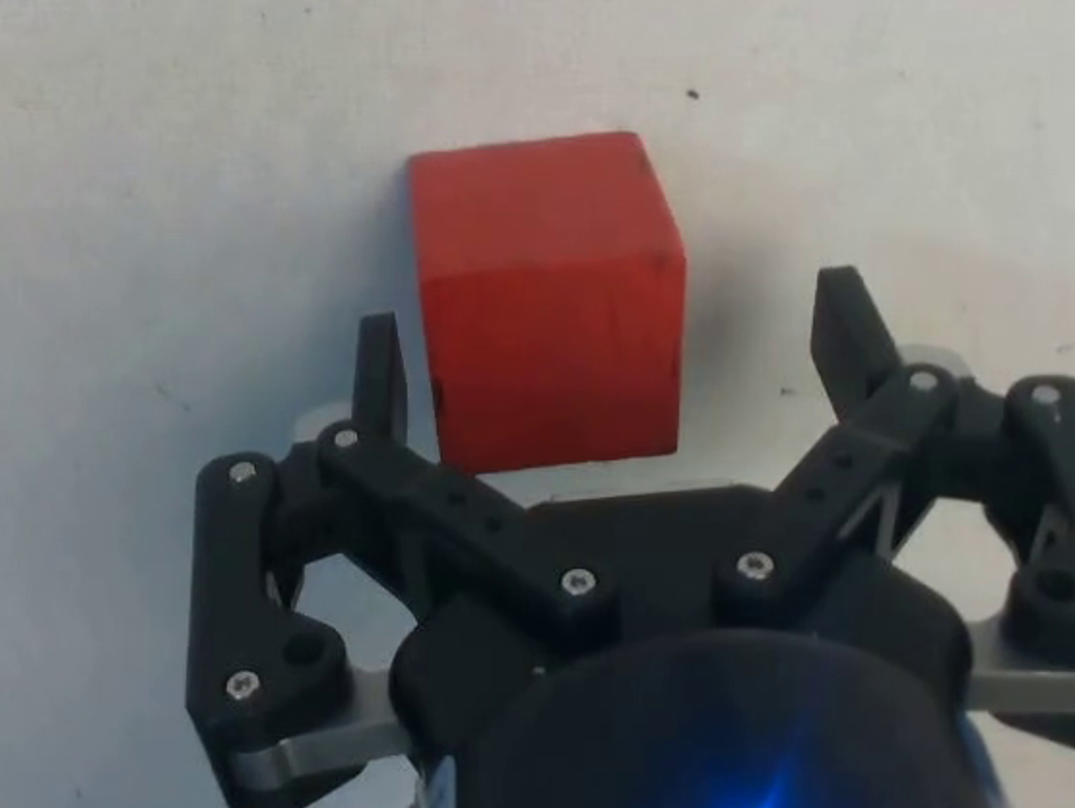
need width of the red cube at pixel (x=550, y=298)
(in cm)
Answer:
5 cm wide.
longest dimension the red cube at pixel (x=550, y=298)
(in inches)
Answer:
3 in.
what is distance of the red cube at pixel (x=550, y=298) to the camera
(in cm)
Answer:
Estimated at 21 cm.
